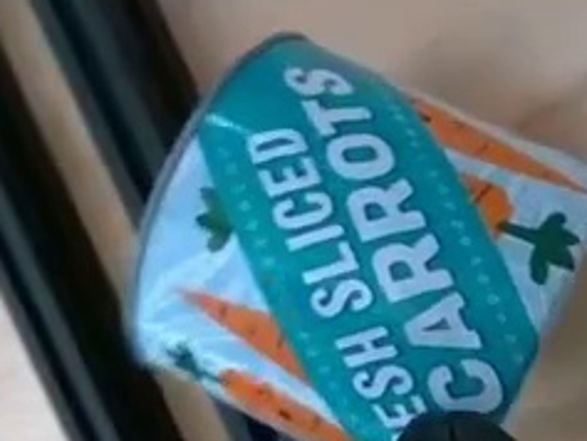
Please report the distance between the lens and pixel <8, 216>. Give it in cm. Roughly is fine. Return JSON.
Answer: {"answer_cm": 23}
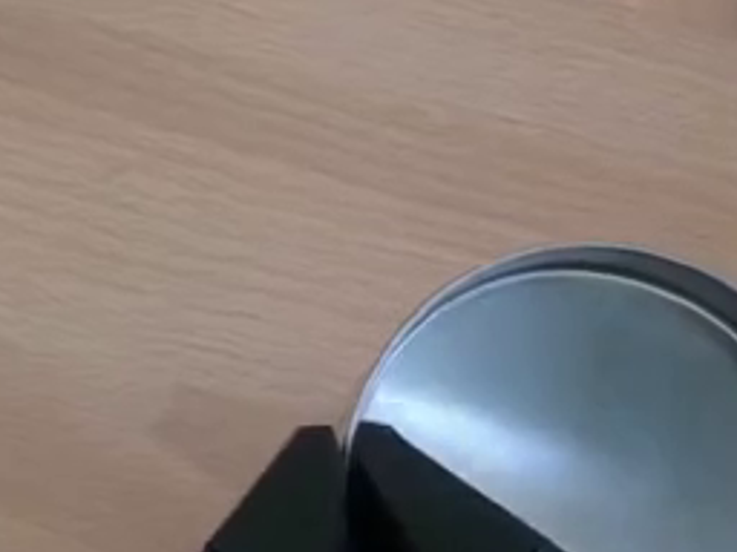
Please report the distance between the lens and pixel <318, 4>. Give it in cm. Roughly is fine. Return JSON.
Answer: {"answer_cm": 24}
